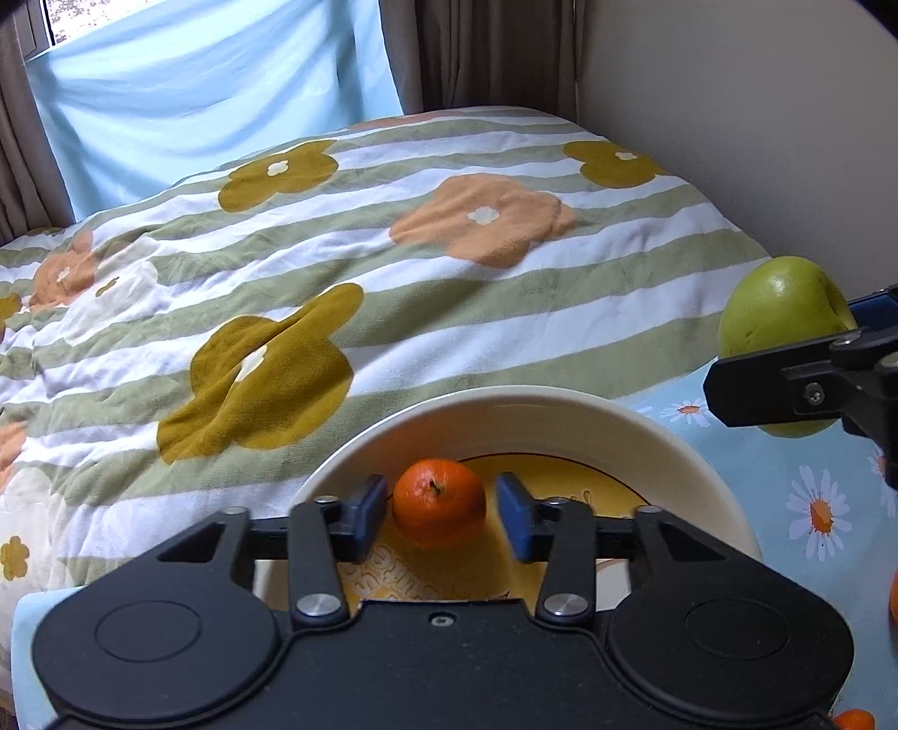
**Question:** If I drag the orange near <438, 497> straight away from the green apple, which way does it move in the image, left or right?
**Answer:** left

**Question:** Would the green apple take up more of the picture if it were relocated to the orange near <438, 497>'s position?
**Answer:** no

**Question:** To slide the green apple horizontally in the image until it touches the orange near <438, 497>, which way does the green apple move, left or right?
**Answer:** left

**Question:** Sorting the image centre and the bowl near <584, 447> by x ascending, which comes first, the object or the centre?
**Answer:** the centre

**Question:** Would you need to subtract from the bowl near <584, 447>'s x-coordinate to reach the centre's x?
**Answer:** yes

